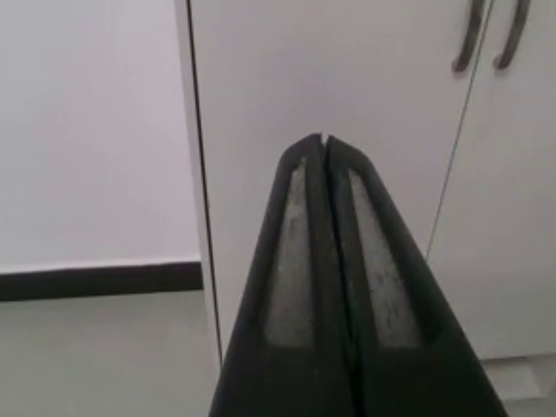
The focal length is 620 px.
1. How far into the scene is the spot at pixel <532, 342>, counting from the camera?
825 millimeters
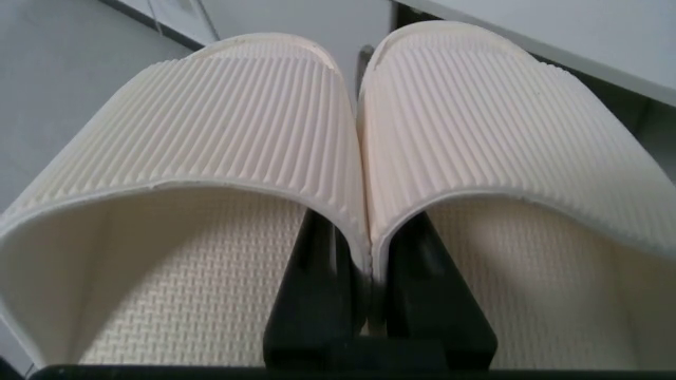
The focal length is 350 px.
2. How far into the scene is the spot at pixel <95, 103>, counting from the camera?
1273 millimeters
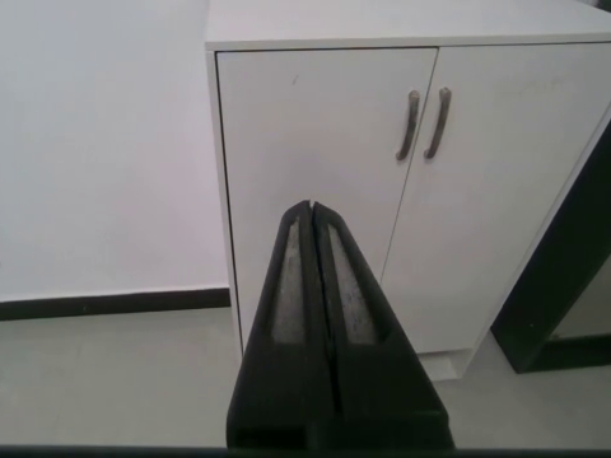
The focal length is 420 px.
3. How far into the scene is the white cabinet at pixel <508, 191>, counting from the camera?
587 millimeters
